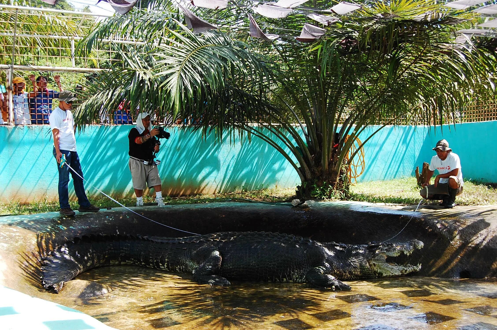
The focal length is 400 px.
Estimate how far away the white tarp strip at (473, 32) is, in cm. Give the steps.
Endpoints: (458, 30), (492, 32)
Real size ≈ 34.6 cm
Apparent size = √((492 − 458)² + (32 − 30)²) = 34 px
Depth = focal length × real size ÷ apparent size = 400 × 34.6 ÷ 34 = 407.1 cm
